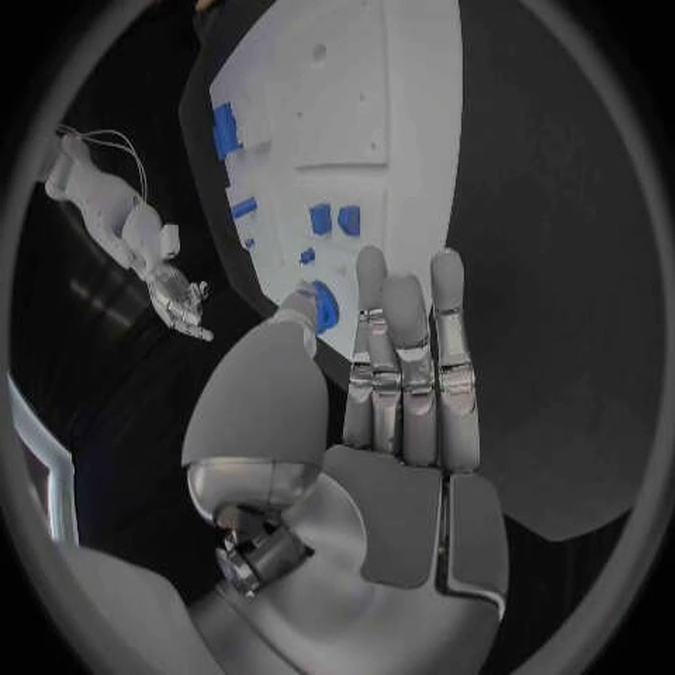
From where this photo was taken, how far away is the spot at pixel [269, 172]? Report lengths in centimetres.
The range from the camera to the spot at pixel [269, 172] is 20.2 cm.
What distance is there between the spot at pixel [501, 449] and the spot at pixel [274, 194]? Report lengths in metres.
Measured in 3D, the distance from the spot at pixel [501, 449] to the spot at pixel [274, 194] is 0.381 m.
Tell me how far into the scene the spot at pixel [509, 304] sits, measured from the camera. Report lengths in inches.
The estimated depth of the spot at pixel [509, 304] from the camera is 4.2 in.
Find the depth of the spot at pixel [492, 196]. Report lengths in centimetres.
Looking through the camera, the spot at pixel [492, 196] is about 8.4 cm away.
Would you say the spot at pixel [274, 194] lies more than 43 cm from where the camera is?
No.
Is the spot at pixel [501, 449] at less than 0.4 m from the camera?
Yes.
